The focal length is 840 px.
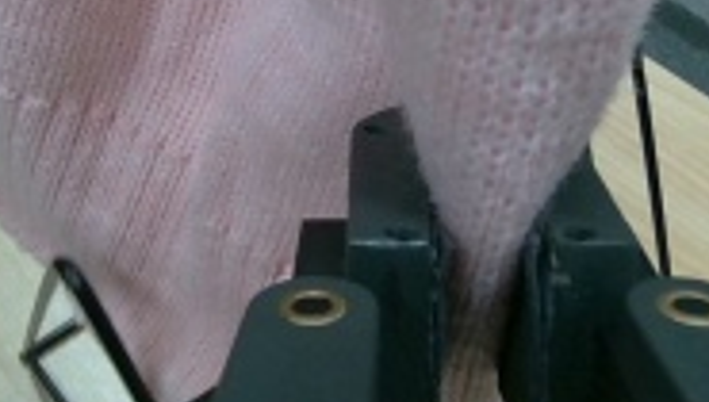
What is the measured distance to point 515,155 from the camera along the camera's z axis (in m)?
0.079

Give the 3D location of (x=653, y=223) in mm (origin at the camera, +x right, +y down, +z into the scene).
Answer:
(136, 10, 375)

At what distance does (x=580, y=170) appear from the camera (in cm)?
9.0

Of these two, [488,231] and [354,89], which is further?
[354,89]

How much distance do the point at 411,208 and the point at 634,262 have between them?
0.87 inches

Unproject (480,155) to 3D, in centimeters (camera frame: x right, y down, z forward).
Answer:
(1.2, -0.5, 8.0)

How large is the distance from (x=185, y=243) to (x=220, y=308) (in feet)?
0.047

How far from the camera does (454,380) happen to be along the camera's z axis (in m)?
0.095

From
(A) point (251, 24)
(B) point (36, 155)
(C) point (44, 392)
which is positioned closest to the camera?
(A) point (251, 24)

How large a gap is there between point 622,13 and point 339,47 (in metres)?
0.046

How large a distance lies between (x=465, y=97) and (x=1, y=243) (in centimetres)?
31.6

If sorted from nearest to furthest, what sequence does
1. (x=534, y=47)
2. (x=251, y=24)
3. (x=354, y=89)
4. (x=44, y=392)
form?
1. (x=534, y=47)
2. (x=354, y=89)
3. (x=251, y=24)
4. (x=44, y=392)

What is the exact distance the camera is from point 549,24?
71mm

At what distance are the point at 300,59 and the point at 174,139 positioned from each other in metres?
0.049

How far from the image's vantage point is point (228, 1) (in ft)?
0.451

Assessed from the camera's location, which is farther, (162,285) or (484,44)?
(162,285)

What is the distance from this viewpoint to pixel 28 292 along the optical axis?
33.7 centimetres

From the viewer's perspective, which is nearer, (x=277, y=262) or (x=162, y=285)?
(x=277, y=262)

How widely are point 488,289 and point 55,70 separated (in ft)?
0.325

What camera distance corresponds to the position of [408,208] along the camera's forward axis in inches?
3.34

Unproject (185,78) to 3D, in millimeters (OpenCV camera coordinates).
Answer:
(-31, -23, 153)

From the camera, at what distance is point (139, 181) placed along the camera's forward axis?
165 millimetres

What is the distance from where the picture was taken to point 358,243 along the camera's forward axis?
0.079 m
